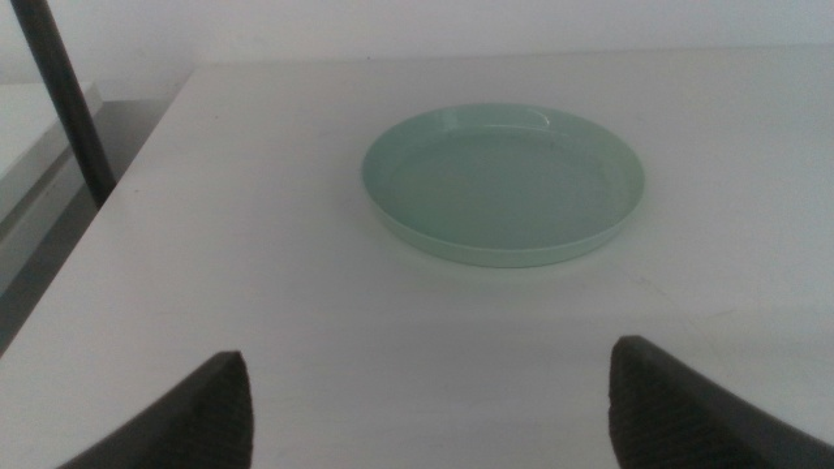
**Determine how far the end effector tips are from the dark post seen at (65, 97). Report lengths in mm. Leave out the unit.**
366

